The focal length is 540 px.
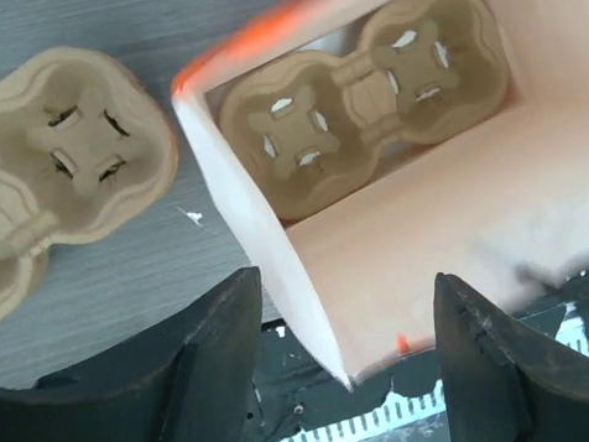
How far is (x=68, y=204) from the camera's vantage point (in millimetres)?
364

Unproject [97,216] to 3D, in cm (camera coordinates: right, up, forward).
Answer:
(-12.1, 0.3, 34.6)

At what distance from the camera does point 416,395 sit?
0.476 metres

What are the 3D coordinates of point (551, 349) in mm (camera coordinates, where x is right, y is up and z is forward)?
(43, -21, 84)

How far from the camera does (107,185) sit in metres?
0.366

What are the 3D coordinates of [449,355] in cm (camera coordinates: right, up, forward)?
(3.6, -3.1, 12.1)

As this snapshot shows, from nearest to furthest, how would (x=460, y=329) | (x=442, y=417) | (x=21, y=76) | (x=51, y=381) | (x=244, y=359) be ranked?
(x=51, y=381) → (x=460, y=329) → (x=244, y=359) → (x=21, y=76) → (x=442, y=417)

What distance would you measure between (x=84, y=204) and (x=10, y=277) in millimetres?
62

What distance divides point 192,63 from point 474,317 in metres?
0.346

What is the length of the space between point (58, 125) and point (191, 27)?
0.377 ft

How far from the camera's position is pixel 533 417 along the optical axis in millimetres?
65

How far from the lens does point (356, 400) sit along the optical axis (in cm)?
46.9

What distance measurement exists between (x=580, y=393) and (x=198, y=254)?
1.267ft

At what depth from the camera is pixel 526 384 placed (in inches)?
2.69

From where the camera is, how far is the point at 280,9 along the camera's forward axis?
0.400m

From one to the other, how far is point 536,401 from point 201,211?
1.231ft

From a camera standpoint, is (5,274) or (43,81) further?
(5,274)

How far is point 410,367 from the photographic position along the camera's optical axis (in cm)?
46.8

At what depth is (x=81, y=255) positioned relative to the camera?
420 millimetres

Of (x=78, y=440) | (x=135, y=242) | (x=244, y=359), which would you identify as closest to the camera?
(x=78, y=440)

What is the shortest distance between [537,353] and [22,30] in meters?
0.406

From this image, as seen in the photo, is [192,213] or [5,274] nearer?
[5,274]

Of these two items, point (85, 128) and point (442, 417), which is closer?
point (85, 128)
